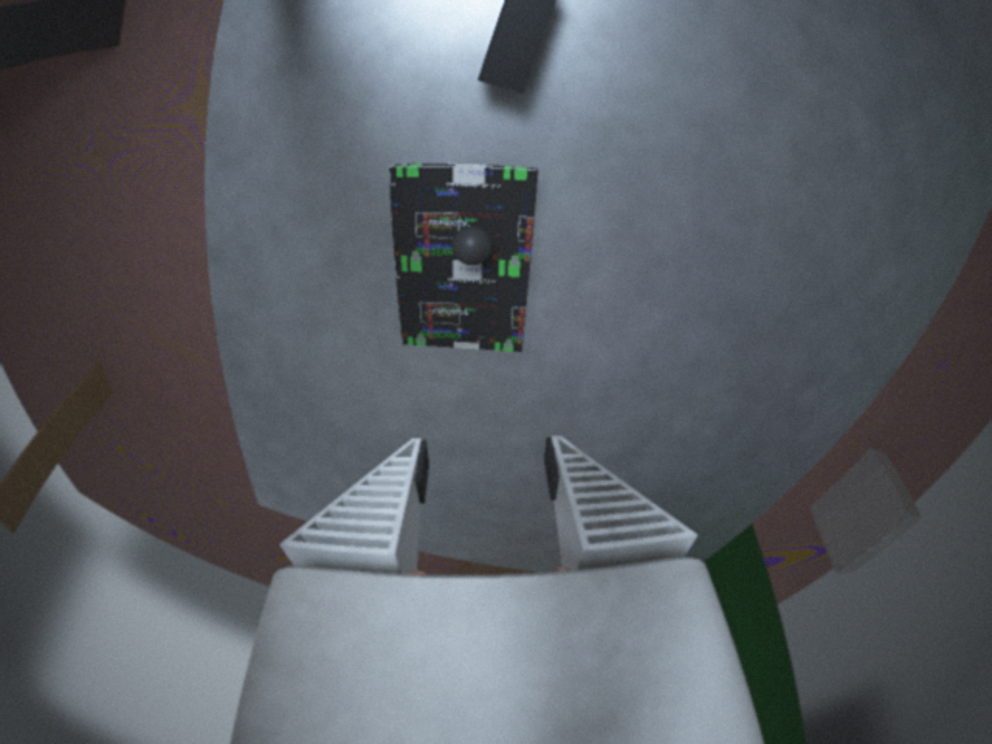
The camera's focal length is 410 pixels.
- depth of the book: 46.0 cm
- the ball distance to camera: 39.7 cm
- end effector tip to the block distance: 34.9 cm
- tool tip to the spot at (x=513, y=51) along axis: 28.9 cm
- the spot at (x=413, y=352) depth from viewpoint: 56.0 cm
